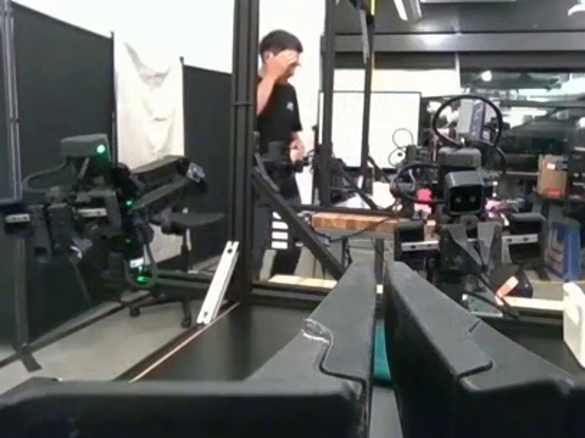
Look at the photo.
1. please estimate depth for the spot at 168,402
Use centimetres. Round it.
I'd say 4 cm.
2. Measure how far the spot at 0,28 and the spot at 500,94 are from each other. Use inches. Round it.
About 147 in.
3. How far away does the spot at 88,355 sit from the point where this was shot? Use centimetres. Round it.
It's about 287 cm away.
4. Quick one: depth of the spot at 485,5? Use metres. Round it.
The depth is 3.99 m.
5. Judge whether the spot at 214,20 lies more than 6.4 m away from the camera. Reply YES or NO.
NO
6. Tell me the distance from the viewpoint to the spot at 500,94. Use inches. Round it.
It's 160 in away.
